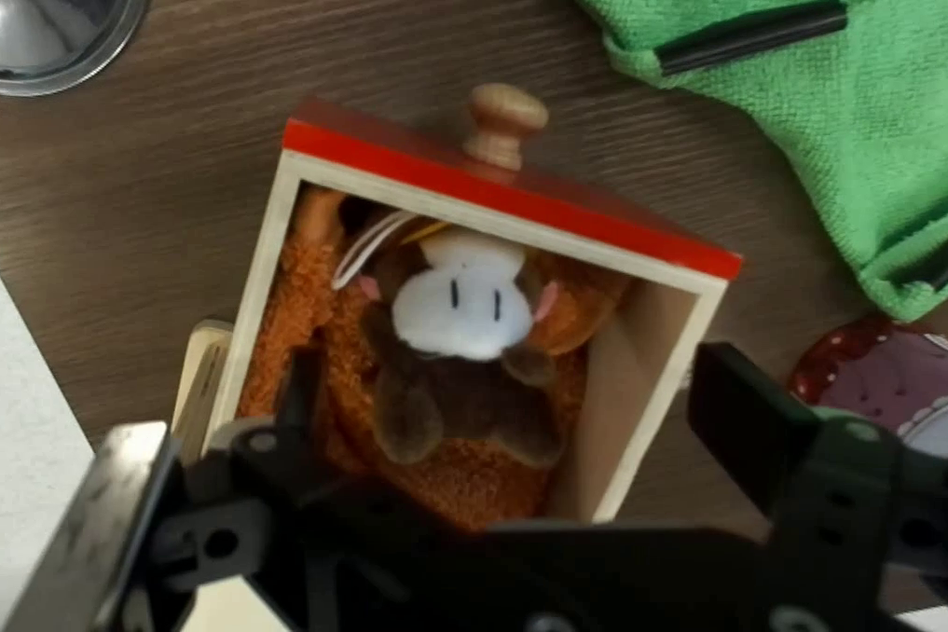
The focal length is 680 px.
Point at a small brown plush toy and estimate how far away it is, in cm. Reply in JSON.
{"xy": [456, 290], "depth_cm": 16.2}
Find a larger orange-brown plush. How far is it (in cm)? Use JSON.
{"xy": [323, 313], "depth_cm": 18.7}
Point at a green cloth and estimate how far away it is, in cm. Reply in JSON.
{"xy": [866, 97], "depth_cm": 22.7}
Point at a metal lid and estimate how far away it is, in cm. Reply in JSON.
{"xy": [12, 27], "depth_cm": 22.5}
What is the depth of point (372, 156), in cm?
15.2
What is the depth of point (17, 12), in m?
0.22
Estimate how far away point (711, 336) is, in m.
0.28
